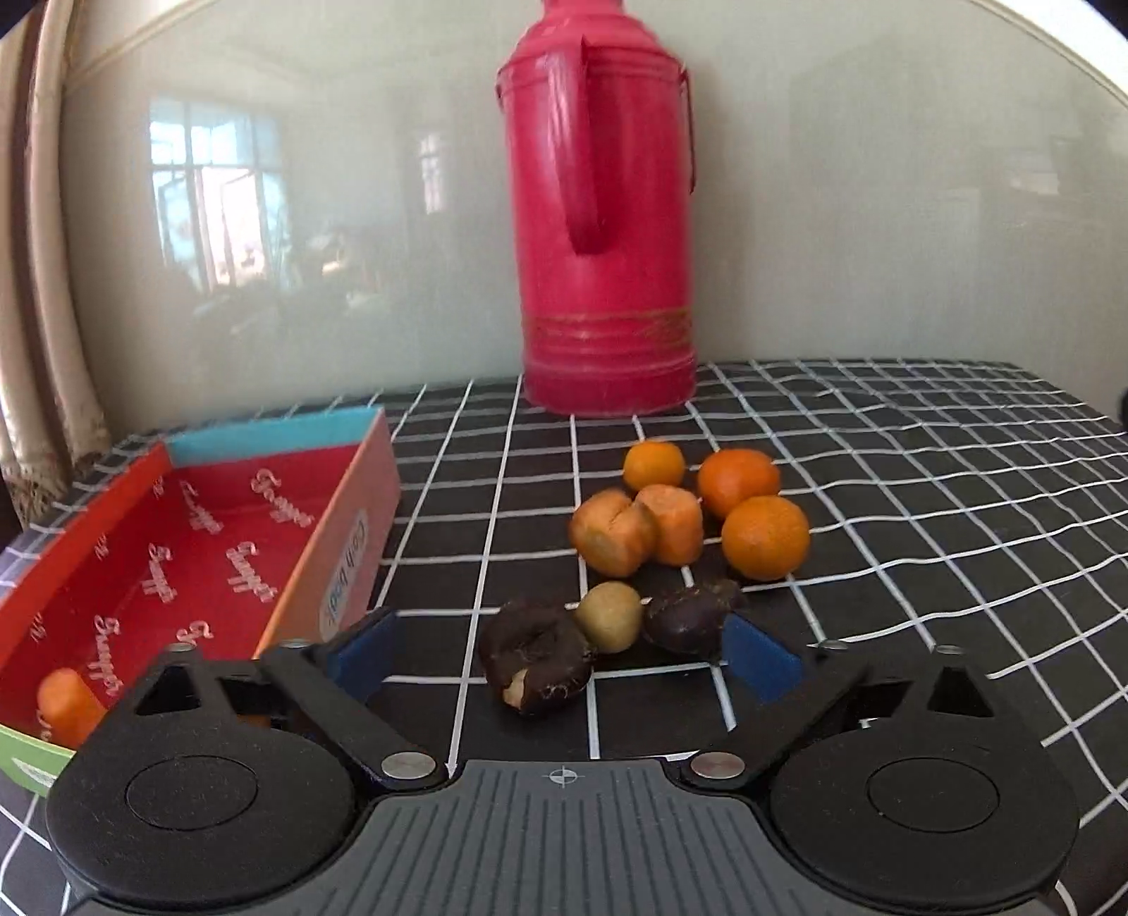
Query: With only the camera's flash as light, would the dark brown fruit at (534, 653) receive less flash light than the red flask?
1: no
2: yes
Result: 1
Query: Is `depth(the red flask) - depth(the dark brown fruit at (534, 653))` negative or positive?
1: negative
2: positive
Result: 2
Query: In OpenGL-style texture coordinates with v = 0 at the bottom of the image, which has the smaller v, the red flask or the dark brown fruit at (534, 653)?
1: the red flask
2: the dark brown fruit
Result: 2
